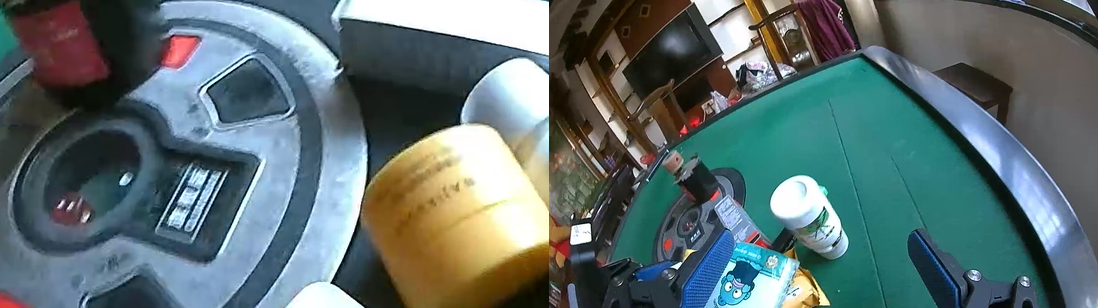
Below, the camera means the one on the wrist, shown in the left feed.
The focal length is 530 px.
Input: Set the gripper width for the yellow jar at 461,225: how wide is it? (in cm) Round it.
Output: 4cm
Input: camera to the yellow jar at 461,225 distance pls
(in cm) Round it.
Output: 11cm
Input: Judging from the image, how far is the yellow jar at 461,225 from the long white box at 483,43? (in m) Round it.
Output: 0.07m
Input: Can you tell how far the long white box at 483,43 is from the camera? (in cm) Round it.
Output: 15cm
